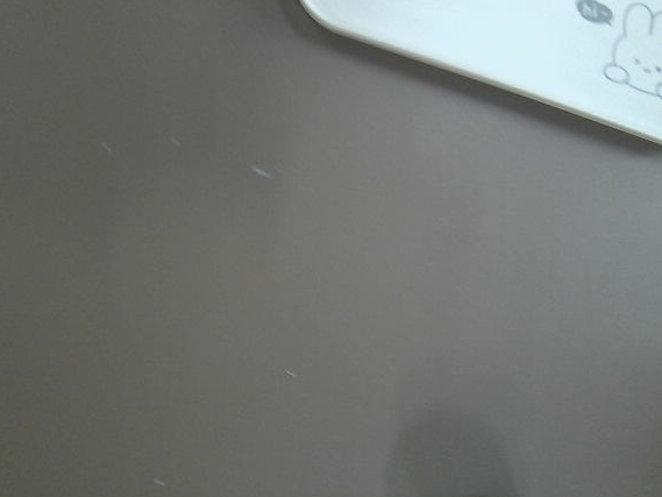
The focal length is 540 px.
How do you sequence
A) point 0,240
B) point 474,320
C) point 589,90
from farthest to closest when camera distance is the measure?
point 589,90, point 474,320, point 0,240

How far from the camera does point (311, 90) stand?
0.333 meters

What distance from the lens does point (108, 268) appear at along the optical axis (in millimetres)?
306

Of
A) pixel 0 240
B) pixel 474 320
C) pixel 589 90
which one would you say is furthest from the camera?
pixel 589 90

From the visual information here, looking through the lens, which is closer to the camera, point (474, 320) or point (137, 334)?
point (137, 334)

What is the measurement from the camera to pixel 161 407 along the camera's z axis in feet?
1.001

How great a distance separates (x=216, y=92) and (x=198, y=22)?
0.144 feet

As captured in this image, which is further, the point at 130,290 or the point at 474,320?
the point at 474,320

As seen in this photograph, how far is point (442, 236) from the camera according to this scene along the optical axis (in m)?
0.340

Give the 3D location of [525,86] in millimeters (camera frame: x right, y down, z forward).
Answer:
(127, -105, 350)

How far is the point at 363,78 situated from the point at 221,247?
137 mm

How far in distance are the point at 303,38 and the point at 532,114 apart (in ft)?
0.518

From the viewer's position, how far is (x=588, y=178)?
36.0 centimetres

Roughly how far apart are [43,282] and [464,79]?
281 mm

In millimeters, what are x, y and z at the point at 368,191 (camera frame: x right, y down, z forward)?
(23, -35, 334)

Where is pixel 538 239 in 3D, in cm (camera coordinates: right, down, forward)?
(13.5, -0.6, 35.1)

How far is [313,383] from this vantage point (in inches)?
12.59

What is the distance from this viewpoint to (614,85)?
36.8 cm

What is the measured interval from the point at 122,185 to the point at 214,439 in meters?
0.154

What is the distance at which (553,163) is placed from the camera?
0.357m

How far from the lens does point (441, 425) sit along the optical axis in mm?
330

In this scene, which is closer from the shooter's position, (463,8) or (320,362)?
(320,362)

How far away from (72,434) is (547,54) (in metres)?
0.375
